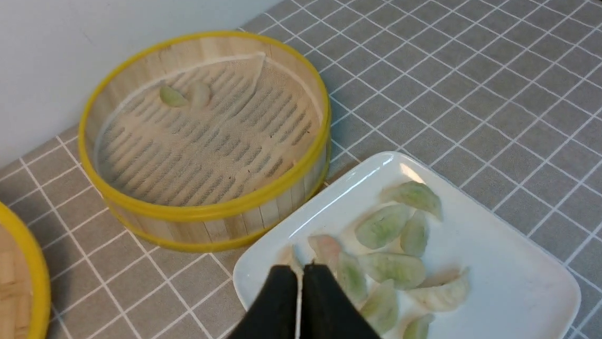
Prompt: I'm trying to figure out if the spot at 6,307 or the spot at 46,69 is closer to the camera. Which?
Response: the spot at 6,307

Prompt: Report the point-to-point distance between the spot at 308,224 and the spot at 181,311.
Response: 5.7 in

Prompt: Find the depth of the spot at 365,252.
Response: 17.7 in

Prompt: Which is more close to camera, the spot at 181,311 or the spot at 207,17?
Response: the spot at 181,311

